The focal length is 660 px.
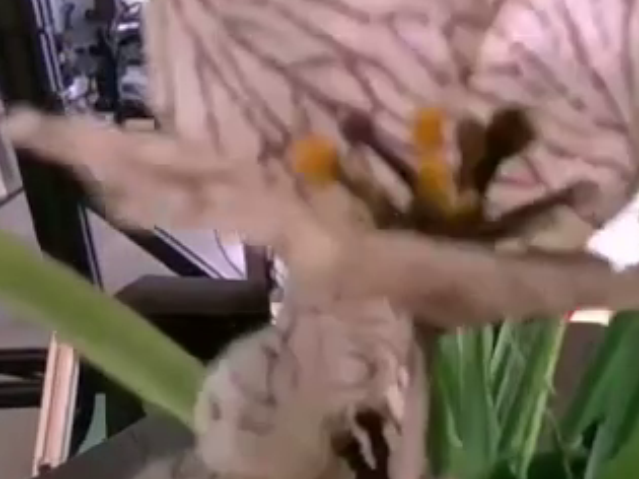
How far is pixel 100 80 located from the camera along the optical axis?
183.4cm

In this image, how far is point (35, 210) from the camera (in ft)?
1.940

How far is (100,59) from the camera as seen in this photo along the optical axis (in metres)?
1.827

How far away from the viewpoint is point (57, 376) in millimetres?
611

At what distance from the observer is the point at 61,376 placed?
611mm
